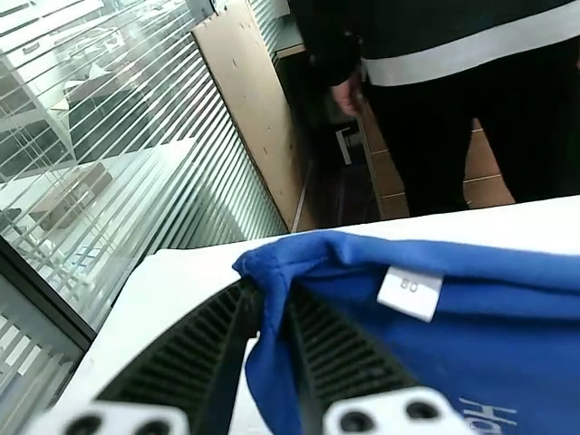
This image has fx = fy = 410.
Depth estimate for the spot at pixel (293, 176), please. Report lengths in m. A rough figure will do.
About 1.84 meters.
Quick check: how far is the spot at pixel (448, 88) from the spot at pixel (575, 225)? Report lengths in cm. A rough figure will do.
About 43 centimeters.
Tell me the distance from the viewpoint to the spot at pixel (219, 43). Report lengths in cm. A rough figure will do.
About 140 centimeters.
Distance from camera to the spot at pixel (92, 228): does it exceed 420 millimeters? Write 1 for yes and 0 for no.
1
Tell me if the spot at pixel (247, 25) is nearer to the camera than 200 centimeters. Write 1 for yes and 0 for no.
1
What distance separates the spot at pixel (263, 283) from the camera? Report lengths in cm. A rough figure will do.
About 12 centimeters.
